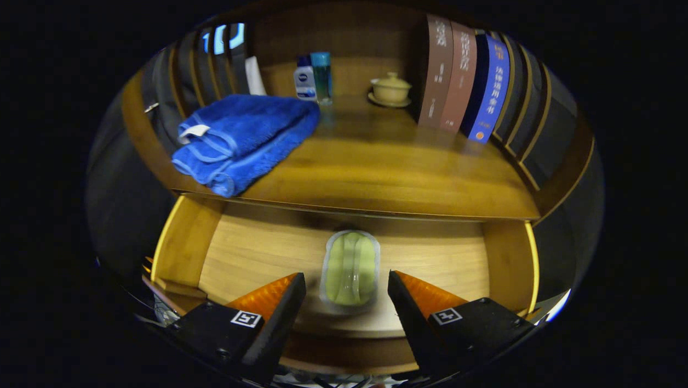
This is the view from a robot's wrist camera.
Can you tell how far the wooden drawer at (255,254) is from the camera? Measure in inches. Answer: 9.1 in
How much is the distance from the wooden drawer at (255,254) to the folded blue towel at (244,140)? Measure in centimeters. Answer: 18.5 cm
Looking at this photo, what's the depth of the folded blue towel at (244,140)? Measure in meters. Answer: 0.152 m
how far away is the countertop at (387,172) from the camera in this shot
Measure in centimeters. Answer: 18.4 cm
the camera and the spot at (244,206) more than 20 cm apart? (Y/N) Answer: Y
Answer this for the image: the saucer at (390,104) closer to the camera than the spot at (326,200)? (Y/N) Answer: N
